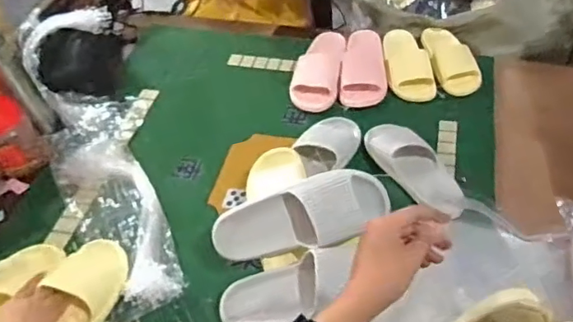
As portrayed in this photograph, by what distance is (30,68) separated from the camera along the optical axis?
116.1 centimetres

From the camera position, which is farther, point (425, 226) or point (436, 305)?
point (436, 305)

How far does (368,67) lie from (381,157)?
246 mm

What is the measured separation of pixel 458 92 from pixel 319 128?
1.001 feet

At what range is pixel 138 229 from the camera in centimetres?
93.0

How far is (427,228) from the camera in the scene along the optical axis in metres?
0.478

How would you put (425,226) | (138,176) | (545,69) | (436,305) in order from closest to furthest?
(425,226)
(436,305)
(138,176)
(545,69)

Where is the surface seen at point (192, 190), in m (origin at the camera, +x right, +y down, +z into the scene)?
(-0.160, 0.055, 0.979)

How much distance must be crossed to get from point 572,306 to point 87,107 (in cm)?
98.2

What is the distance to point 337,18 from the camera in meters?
1.386

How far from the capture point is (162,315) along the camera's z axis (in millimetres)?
832

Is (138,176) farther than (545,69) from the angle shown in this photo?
No

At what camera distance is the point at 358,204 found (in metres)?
0.808

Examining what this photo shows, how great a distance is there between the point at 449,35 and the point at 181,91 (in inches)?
23.75

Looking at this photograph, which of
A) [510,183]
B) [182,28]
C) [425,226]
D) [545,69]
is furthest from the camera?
[182,28]

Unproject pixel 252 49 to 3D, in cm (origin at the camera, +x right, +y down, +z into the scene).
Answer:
(-6.9, -26.1, 122.7)

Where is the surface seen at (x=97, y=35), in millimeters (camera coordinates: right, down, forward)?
(-394, -275, 1231)

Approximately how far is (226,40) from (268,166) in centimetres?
45.4

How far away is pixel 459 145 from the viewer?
95.7 centimetres

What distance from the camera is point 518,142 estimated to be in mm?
863

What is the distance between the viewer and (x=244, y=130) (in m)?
1.082

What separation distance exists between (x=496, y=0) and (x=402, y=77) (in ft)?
1.156
